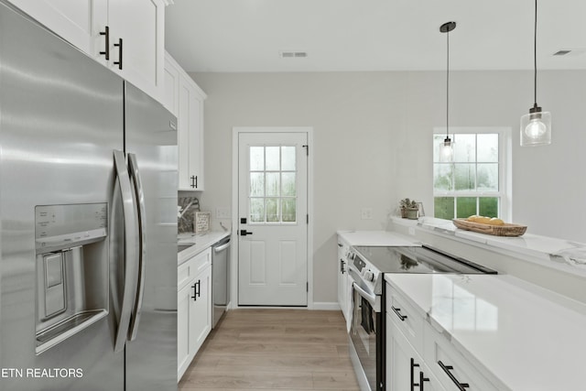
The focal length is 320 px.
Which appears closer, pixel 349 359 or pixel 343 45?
pixel 349 359

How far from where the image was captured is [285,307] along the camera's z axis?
3.69 m

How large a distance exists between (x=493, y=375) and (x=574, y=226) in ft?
12.7

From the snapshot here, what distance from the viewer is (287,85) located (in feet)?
12.2

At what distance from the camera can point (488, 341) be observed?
902 mm

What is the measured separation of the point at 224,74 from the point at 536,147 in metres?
3.57

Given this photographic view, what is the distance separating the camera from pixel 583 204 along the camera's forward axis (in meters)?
3.55

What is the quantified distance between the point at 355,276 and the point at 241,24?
2.22 m

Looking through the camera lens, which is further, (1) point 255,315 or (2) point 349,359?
(1) point 255,315

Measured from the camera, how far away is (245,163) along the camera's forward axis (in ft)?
12.3

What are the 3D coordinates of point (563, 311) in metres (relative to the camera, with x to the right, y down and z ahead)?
(0.96, 0.41, 1.15)

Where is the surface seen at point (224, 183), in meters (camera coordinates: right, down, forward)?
(-0.79, -0.14, 3.72)

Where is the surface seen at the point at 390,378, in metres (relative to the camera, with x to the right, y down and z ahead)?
(0.48, 0.91, 1.60)

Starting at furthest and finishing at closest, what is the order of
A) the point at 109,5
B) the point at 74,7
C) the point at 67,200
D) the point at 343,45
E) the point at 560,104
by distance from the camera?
1. the point at 560,104
2. the point at 343,45
3. the point at 109,5
4. the point at 74,7
5. the point at 67,200

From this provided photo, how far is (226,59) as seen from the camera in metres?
3.40

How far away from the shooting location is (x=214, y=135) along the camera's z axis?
12.2ft

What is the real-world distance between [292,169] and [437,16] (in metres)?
1.99

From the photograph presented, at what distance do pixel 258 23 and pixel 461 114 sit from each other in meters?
2.46

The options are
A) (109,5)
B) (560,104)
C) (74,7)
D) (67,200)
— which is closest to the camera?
(67,200)

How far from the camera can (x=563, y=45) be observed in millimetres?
3045

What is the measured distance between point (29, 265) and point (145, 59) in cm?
115

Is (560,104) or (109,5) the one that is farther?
(560,104)

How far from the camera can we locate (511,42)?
3008 millimetres
